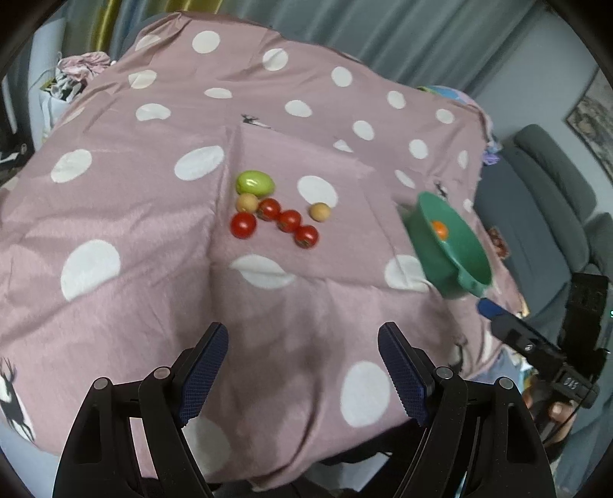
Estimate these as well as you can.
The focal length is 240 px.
**The green fruit at (255, 183) is how far from the camera, in m?**
Approx. 0.267 meters

**The spot at (313, 257) is how far from the camera, in m?**
Approx. 0.281 meters

**The spot at (410, 166) is how far from the camera, in m?**
Approx. 0.623 meters

